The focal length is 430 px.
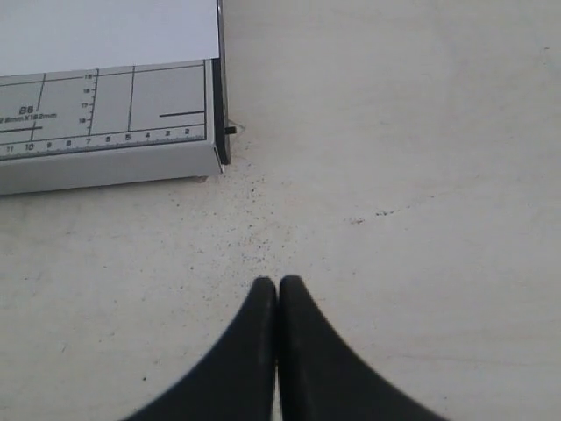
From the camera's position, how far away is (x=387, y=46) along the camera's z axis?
0.285 meters

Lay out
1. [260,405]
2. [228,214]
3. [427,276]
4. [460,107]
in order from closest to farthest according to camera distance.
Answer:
[260,405] < [427,276] < [228,214] < [460,107]

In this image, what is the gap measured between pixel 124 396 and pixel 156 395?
0.047 ft

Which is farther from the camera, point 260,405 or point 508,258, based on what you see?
point 508,258

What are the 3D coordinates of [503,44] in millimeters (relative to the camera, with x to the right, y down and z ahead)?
(144, -95, 279)

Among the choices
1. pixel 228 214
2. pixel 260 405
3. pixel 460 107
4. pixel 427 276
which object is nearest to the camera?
pixel 260 405

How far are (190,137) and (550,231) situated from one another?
18.8 centimetres

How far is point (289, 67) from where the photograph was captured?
0.281m

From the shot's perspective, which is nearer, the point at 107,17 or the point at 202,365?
the point at 202,365

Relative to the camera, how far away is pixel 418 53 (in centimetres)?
28.0

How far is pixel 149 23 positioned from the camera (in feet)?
0.842

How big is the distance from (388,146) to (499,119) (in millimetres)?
67

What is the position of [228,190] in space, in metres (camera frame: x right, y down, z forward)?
(-0.029, -0.001, 0.243)

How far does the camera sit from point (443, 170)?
9.47 inches

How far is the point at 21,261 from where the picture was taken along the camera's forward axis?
0.230 meters

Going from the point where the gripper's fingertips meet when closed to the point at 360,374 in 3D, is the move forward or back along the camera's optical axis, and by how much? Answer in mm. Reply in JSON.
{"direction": "back", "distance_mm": 48}

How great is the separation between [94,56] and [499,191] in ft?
0.771

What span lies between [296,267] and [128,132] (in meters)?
0.109

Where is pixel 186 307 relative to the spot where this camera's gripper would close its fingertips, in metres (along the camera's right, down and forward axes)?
(-0.045, 0.025, 0.094)

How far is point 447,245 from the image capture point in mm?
221

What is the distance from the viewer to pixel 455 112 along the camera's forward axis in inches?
10.14

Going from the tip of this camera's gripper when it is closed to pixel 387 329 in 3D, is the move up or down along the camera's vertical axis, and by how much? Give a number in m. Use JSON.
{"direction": "down", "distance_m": 0.032}

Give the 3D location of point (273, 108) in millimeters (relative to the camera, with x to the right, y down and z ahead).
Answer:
(-3, -53, 267)

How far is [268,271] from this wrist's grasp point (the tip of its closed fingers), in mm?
101

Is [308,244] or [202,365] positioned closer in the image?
[202,365]

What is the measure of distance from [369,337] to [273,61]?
7.07 inches

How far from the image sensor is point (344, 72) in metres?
0.277
